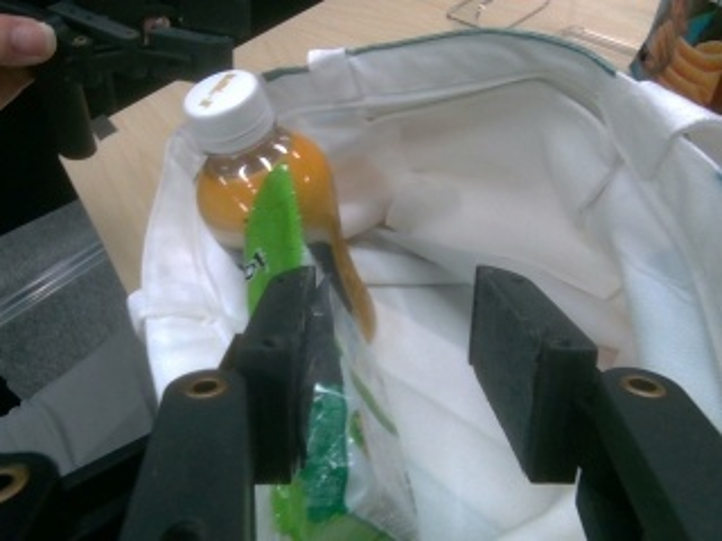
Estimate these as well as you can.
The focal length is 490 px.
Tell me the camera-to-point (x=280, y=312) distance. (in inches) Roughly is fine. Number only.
3
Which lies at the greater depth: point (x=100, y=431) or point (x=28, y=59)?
point (x=100, y=431)
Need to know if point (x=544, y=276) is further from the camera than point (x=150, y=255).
Yes.
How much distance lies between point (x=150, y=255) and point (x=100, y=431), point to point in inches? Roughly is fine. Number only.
7
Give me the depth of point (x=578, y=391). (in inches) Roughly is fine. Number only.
3
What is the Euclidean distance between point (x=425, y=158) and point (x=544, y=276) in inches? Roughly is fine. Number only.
4
